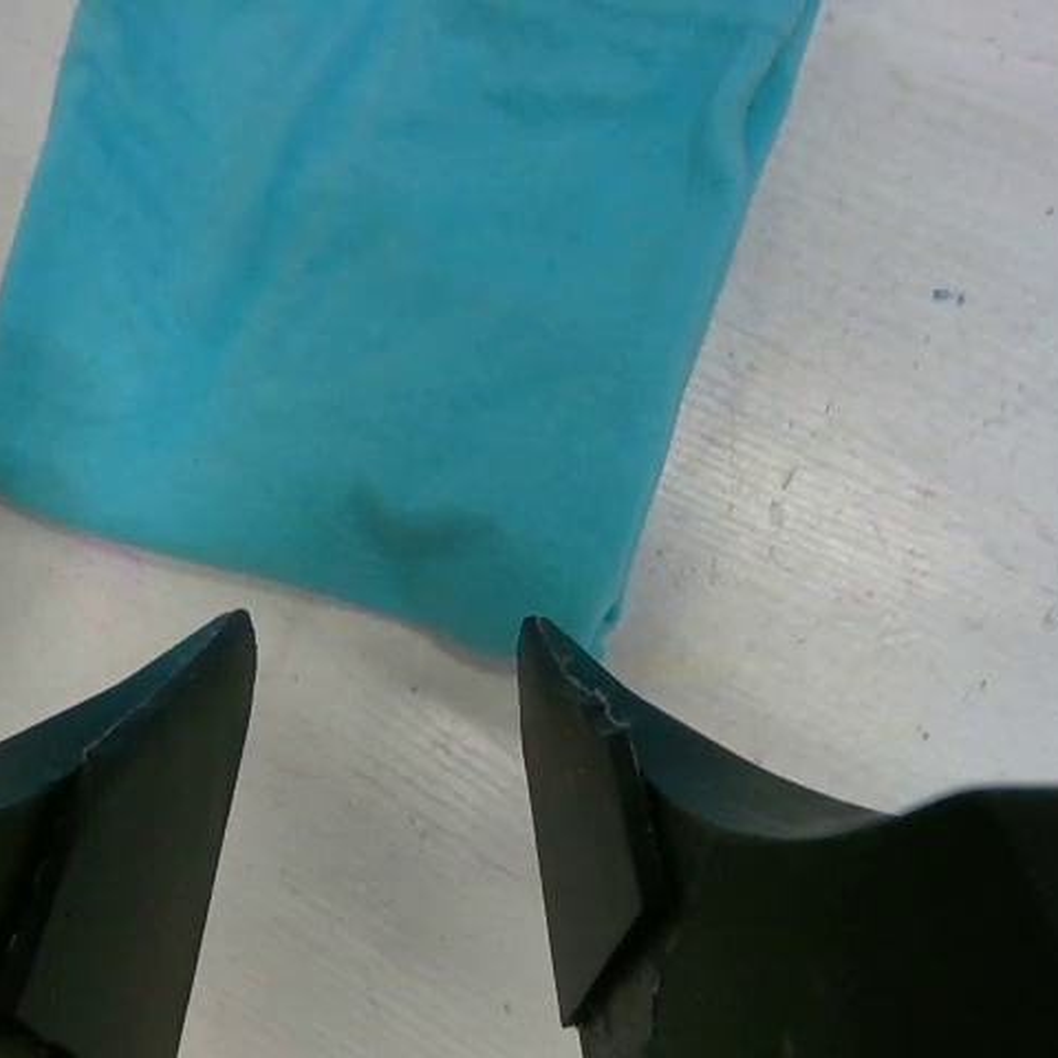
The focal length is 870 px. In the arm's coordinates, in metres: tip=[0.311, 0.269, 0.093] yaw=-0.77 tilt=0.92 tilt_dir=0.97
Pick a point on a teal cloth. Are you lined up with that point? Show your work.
Teal cloth: pixel (366, 270)
Spot straight below the gripper: (449, 614)
Error right in the image ≈ -0.021 m
Error up in the image ≈ 0.087 m
Image right, in the arm's axes = (cos(yaw), sin(yaw)) = (cos(-0.77), sin(-0.77)) = (0.718, -0.696)
Image up, in the arm's axes = (-sin(yaw), cos(yaw)) = (0.696, 0.718)
Move = error right · image right + error up · image up = -0.021 · (0.718, -0.696) + 0.087 · (0.696, 0.718) = (0.045, 0.077) m
Target = tip + move = (0.311, 0.269) + (0.045, 0.077) = (0.356, 0.346) m
Distance to move = √(0.045² + 0.077²) = 0.089 m
Lined up (within 0.02 m)? 0.089 ≥ 0.02, so no
